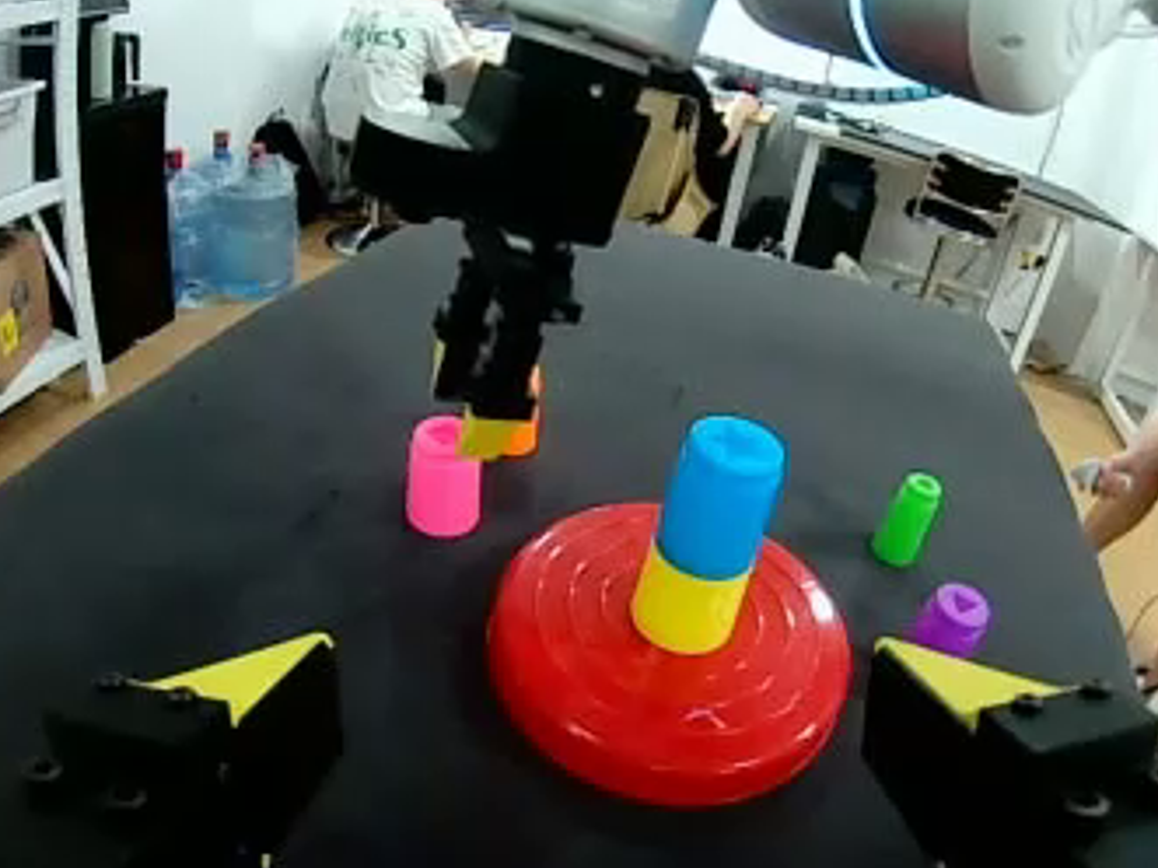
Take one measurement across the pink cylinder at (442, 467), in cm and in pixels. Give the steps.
True size ≈ 6.4 cm
Endpoints: (442, 418), (442, 537)
Size in pixels = 537 − 418 = 119 px
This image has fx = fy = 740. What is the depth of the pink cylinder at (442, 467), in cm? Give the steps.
Depth = focal length × true size ÷ size in pixels = 740 × 6.4 ÷ 119 = 39.8 cm
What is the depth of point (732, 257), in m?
0.889
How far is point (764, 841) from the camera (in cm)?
25.0
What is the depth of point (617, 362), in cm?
59.7
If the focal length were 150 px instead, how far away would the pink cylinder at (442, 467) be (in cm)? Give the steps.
Depth = focal length × true size ÷ size in pixels = 150 × 6.4 ÷ 119 = 8.1 cm
